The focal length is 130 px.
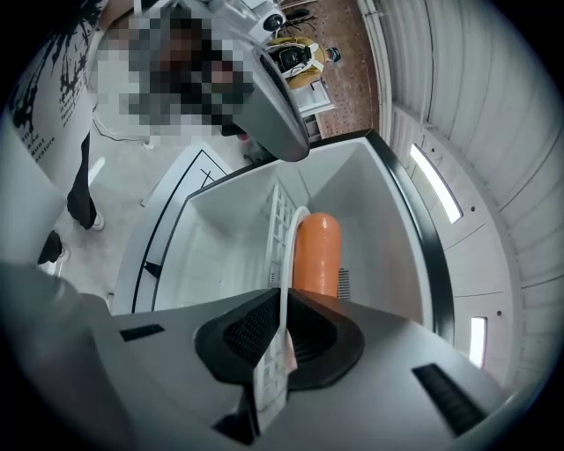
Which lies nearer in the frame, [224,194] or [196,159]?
[224,194]

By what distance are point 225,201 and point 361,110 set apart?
3037 mm

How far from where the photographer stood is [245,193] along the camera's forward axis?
258mm

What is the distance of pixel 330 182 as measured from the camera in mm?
227

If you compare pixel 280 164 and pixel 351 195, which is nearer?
pixel 280 164

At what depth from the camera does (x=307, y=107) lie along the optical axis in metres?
1.301

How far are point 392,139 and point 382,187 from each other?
3.470 m

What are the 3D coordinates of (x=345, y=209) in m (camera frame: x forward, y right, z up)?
(0.286, 0.140, 0.034)

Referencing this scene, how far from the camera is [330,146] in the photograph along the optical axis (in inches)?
6.90

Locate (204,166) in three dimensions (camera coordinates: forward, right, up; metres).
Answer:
(0.421, -0.284, 0.211)

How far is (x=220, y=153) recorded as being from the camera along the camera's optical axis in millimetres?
1495

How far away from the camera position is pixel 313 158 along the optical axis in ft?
0.627

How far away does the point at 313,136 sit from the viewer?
2.430 meters

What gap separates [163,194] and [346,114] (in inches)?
118.56

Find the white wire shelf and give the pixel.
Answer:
(273, 217)

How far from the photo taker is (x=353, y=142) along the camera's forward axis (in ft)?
0.533

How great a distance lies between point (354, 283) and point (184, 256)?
1.304 feet

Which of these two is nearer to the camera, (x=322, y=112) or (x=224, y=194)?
(x=224, y=194)
